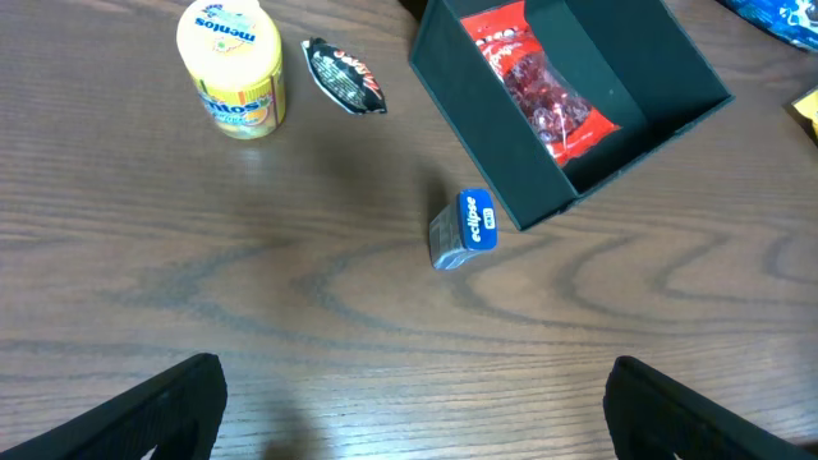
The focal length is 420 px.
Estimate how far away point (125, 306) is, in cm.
26.7
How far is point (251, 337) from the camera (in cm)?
28.1
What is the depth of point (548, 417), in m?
0.32
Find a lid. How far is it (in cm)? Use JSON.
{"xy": [228, 38], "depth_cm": 23.2}
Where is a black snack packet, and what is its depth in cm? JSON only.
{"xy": [341, 74], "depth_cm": 32.9}
